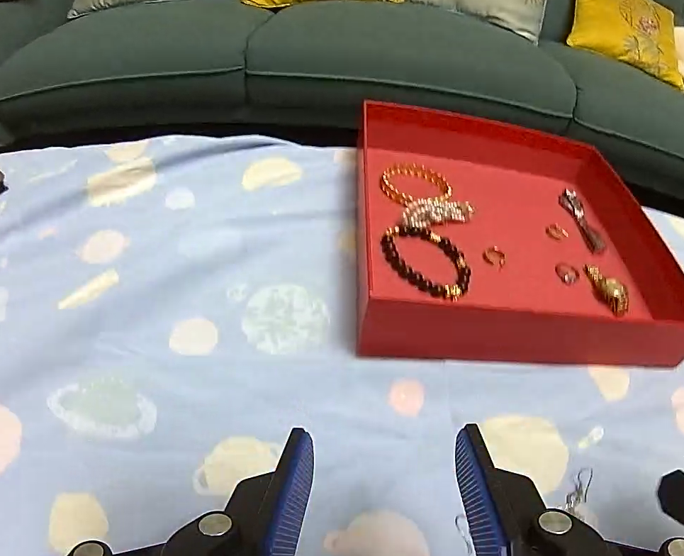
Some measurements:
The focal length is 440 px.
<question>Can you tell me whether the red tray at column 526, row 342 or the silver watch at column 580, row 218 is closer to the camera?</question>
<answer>red tray</answer>
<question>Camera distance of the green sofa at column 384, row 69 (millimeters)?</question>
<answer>801</answer>
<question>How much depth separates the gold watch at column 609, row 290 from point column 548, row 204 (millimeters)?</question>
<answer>94</answer>
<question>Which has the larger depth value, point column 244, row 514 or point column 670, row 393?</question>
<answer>point column 670, row 393</answer>
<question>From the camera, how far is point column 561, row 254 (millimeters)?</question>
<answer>326</answer>
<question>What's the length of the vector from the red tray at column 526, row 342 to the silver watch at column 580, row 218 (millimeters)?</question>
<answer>203</answer>
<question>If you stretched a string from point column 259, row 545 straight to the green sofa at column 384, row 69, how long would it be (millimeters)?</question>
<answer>870</answer>
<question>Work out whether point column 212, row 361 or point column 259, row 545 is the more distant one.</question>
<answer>point column 212, row 361</answer>
